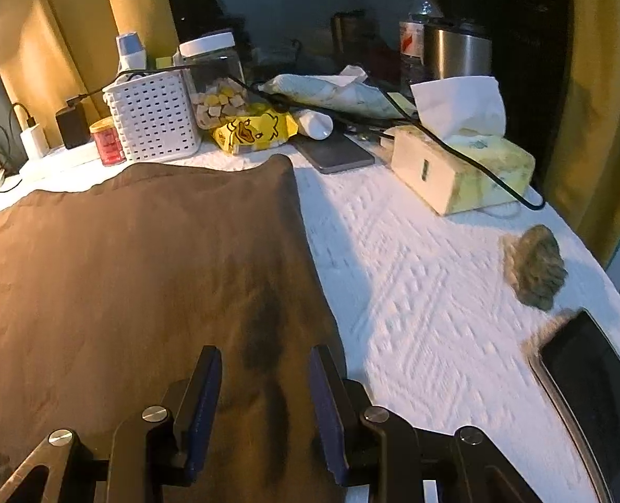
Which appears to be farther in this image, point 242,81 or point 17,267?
point 242,81

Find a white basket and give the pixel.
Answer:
(154,112)

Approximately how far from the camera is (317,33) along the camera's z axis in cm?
57.8

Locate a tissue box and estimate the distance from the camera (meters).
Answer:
(461, 169), 0.228 meters

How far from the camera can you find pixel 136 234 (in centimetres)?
23.7

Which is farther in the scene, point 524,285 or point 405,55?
point 405,55

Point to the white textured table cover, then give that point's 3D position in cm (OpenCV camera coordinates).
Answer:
(414, 304), at (6.6, 3.2, 19.3)

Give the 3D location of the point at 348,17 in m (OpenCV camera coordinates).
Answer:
(0.100, -0.495, 0.552)

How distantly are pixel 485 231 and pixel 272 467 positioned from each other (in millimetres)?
237

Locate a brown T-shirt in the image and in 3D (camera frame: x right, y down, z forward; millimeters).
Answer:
[101, 263], at (-161, 7, 214)

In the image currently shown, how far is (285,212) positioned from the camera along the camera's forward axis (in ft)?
0.80

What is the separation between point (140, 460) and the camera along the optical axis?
0.170 feet

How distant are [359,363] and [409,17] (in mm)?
428

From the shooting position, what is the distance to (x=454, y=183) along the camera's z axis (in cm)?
23.2

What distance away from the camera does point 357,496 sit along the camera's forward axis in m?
0.11

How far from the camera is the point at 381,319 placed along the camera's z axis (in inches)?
7.31

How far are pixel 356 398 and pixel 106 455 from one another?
0.229 ft

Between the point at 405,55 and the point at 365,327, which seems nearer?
the point at 365,327

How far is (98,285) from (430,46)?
16.51 inches

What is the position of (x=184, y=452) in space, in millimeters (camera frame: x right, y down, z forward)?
(-28, 48, 62)

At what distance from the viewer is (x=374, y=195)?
0.28 meters

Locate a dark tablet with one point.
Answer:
(602, 424)
